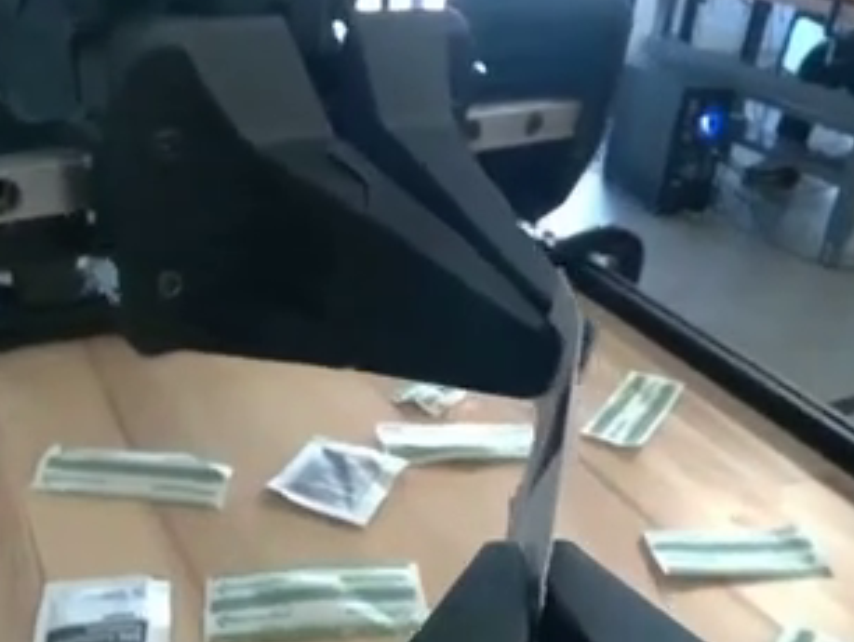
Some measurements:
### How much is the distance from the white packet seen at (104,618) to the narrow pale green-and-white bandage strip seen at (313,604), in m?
approx. 0.081 metres

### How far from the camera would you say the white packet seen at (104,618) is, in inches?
approx. 13.9 inches

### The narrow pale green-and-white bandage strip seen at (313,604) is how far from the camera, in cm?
approx. 37.4 centimetres

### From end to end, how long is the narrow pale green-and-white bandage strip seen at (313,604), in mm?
approx. 88 millimetres

